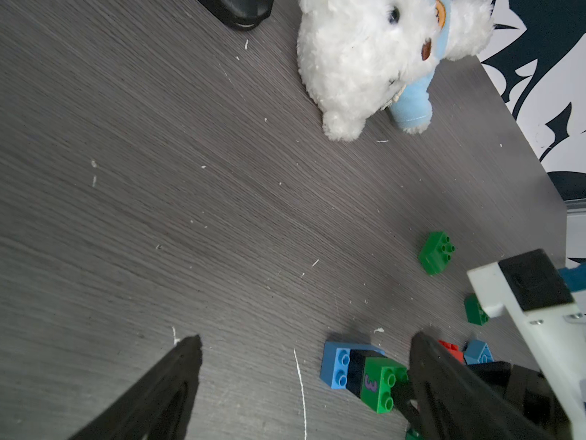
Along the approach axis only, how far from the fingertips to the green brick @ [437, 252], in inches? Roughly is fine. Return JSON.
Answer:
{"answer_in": 8}
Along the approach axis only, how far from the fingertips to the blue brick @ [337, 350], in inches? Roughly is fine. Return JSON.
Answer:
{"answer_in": 3}
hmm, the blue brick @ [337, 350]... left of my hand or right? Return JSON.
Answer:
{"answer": "right"}
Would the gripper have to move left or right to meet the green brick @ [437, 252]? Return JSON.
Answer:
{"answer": "right"}
